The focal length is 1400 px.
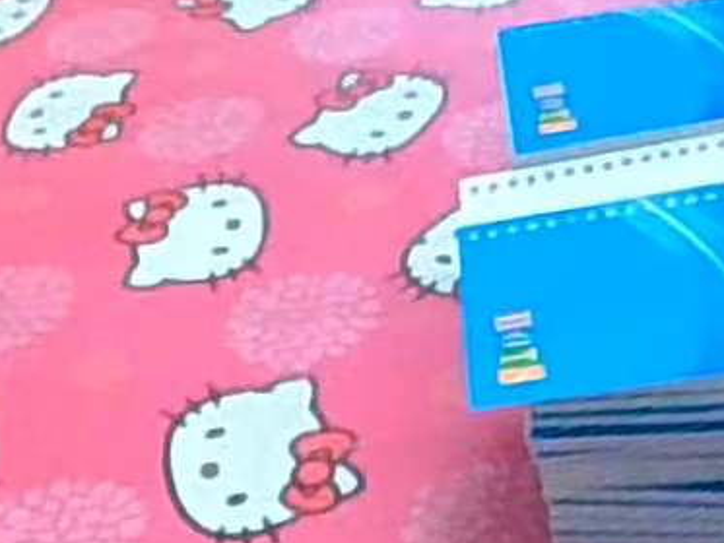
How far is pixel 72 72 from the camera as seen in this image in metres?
0.847

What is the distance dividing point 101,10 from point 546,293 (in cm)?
55.6

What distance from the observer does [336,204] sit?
705 millimetres

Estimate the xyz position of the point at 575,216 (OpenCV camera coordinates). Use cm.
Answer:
(6.8, -1.8, 44.4)

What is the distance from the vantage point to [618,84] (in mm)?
481

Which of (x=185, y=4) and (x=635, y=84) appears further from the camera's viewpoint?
(x=185, y=4)

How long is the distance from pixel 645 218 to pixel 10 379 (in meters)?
0.328

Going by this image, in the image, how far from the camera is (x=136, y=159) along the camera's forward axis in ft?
2.511

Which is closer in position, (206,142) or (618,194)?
(618,194)

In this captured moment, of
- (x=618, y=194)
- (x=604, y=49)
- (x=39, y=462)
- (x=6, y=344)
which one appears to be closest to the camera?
(x=618, y=194)

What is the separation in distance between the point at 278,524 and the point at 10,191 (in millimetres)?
292

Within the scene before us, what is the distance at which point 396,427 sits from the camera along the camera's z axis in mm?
582

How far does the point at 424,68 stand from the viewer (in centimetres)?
78.9

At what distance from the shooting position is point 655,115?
1.528 feet

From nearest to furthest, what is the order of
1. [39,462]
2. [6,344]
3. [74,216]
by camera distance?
[39,462] < [6,344] < [74,216]

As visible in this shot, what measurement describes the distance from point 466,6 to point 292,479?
37.0cm

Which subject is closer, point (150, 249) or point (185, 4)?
point (150, 249)

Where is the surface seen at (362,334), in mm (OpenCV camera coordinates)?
(0, 27, 629)

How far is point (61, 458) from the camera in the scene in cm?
60.3

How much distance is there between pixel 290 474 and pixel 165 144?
0.851 ft

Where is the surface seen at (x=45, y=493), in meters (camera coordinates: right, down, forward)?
(-0.126, 0.088, 0.590)

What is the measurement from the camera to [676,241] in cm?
42.6

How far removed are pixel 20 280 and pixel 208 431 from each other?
154 mm
